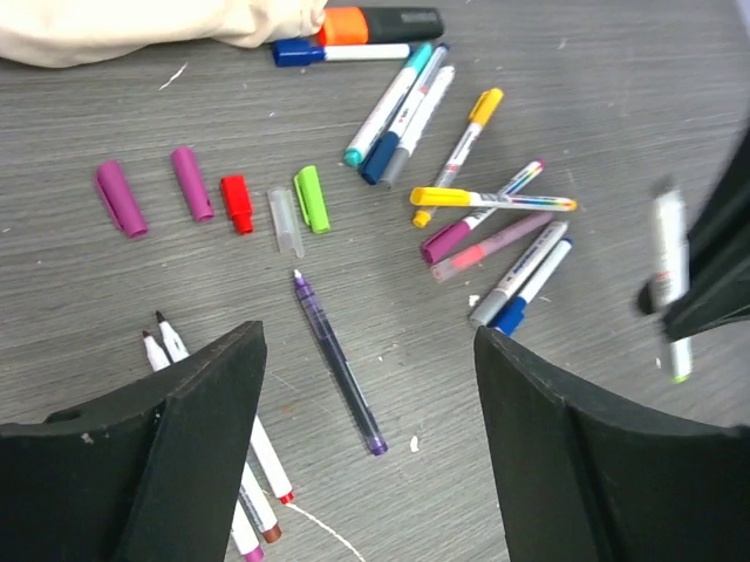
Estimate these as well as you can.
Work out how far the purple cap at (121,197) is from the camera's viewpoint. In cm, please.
Roughly 24.3 centimetres.
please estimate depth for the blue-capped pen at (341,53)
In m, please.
0.315 metres or so.
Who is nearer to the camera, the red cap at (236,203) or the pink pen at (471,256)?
The red cap sits closer.
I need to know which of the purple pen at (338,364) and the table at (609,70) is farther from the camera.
Probably the table.
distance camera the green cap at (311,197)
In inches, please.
That's 11.2 inches.
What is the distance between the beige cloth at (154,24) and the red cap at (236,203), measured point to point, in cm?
The distance is about 10.5 centimetres.
